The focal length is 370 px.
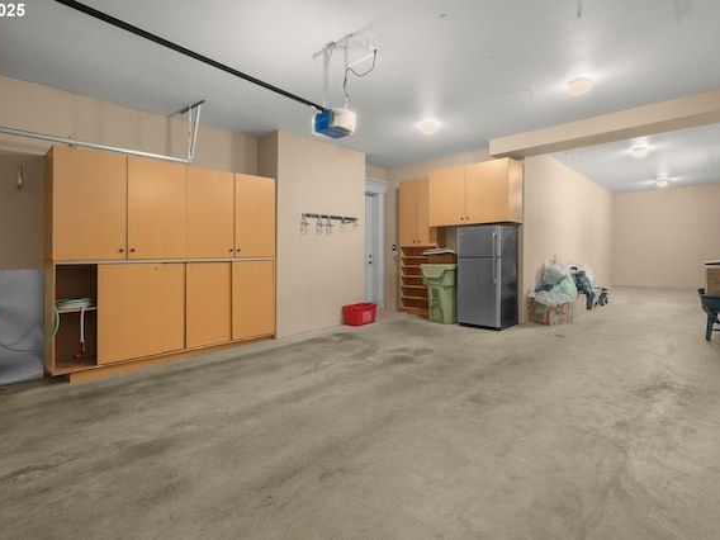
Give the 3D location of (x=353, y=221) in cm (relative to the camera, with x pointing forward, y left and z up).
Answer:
(593, 10, 78)

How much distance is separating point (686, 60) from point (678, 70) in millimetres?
193

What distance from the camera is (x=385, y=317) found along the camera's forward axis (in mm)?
6421

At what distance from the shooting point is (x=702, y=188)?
374 inches

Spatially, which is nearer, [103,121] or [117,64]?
[117,64]

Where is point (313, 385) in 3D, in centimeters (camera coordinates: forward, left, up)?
(313, 38, -97)

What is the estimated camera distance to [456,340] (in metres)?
4.71

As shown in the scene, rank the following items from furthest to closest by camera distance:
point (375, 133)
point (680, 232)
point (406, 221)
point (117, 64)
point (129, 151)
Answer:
point (680, 232)
point (406, 221)
point (375, 133)
point (129, 151)
point (117, 64)

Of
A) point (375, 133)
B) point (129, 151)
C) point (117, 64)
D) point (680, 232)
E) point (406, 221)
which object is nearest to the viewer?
point (117, 64)

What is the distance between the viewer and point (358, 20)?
269 cm

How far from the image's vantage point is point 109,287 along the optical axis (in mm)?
3540

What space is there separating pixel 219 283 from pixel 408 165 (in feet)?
13.9

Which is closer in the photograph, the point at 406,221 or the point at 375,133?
the point at 375,133

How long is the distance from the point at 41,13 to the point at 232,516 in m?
3.41

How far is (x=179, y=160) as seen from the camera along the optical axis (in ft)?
13.8

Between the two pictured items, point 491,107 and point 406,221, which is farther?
point 406,221

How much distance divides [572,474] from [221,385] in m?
2.61

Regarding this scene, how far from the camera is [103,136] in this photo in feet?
13.1

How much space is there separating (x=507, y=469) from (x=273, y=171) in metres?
4.37

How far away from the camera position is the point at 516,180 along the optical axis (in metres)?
5.41

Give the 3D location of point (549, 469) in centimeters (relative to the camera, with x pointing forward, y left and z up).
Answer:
(184, -96, -101)

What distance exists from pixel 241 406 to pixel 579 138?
4.86 meters

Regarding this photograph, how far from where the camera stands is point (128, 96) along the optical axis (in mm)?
3918
